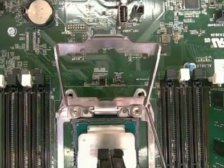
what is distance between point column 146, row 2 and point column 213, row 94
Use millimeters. About 87 millimeters.
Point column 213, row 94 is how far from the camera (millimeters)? About 170 millimeters.
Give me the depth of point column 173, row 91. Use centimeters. About 18.0 centimeters.
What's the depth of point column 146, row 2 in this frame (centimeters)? About 18.2 centimeters.
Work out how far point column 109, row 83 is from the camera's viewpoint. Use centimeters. About 18.0 centimeters.
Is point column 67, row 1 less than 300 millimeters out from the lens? Yep.
